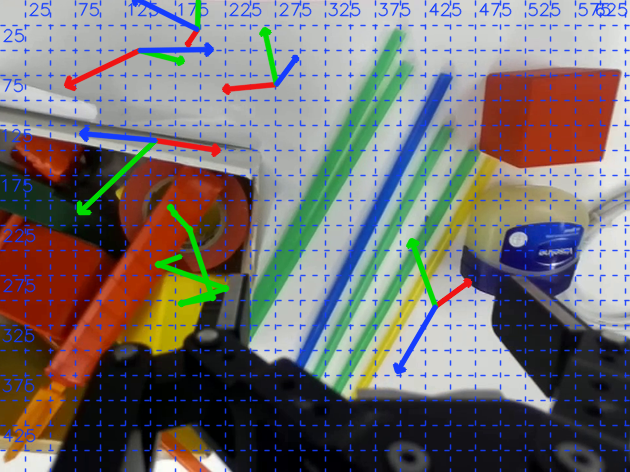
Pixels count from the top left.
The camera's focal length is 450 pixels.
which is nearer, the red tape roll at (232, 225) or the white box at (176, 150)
white box

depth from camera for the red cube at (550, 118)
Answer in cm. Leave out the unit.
25.2

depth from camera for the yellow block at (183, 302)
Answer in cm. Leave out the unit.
23.6

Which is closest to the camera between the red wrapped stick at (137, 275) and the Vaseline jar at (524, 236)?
red wrapped stick

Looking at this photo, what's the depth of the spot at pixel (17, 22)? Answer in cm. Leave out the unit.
24.4

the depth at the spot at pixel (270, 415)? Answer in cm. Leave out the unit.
8.5

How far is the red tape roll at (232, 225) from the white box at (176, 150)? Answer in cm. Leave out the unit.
5.3

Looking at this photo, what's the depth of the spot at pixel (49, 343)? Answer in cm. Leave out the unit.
30.8

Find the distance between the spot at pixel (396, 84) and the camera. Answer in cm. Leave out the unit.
28.3

